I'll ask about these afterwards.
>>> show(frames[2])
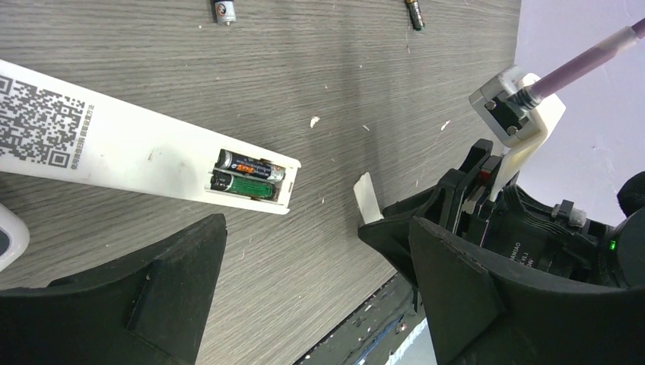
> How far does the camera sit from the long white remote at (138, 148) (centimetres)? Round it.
14 cm
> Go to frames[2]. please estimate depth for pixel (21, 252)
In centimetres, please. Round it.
12 cm
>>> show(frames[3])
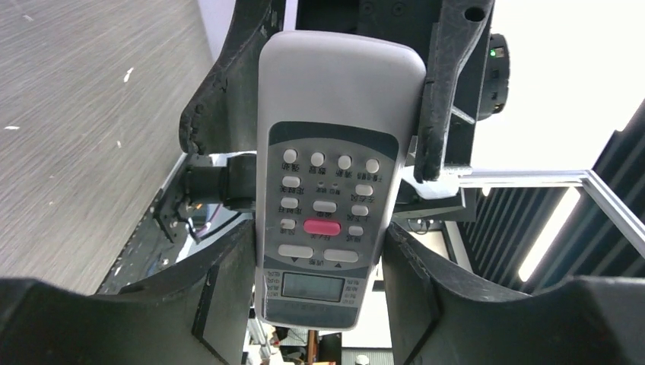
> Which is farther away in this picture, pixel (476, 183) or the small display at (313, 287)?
pixel (476, 183)
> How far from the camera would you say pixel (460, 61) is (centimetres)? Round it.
11 cm
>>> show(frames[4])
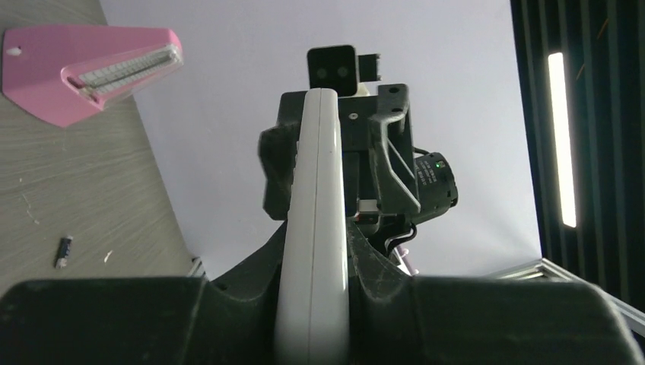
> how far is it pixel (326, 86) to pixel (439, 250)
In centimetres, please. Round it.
76 cm
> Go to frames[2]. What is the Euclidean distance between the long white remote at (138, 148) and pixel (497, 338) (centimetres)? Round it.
14 cm
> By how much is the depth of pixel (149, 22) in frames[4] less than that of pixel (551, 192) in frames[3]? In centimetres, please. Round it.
250 cm
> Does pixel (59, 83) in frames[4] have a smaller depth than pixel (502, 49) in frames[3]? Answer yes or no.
no
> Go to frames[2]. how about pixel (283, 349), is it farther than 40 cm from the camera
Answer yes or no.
no
